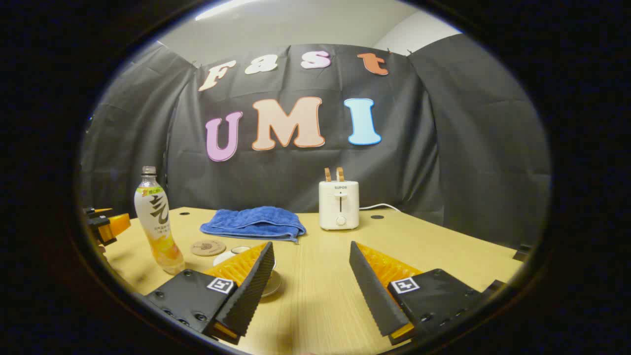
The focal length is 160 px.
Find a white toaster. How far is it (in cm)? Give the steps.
Position in the image: (338, 204)
Opposite edges: (319, 205), (359, 205)
Size in pixels = 359 - 319 = 40 px
Physical size: about 12.5 cm
Depth = focal length * physical size / size in pixels = 160 * 12.5 / 40 = 50.0 cm
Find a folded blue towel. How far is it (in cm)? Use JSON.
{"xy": [254, 223], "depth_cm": 44.2}
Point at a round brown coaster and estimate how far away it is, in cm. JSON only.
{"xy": [208, 247], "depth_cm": 29.2}
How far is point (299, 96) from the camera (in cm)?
72.9
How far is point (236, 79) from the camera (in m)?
0.72
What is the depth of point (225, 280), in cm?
6.4
